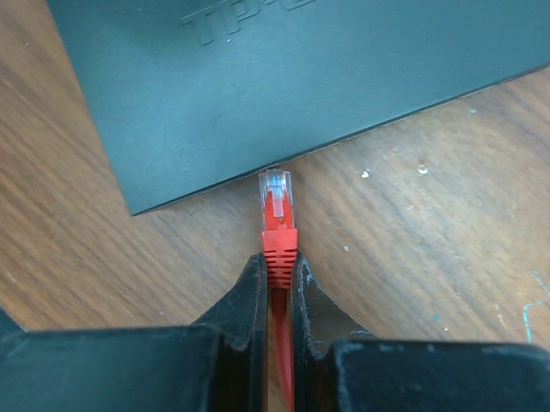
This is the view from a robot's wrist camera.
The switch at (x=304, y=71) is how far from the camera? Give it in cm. 12.2 centimetres
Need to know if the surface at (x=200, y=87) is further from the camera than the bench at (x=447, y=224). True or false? false
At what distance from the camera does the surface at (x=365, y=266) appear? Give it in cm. 15.0 centimetres
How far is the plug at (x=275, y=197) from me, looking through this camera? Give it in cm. 13.5 centimetres
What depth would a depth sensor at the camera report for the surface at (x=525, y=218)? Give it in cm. 14.3 centimetres
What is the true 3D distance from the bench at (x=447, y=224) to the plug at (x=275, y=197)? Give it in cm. 6.9 centimetres
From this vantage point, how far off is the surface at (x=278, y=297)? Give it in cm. 13.7 centimetres
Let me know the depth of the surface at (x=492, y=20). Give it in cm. 11.5 centimetres
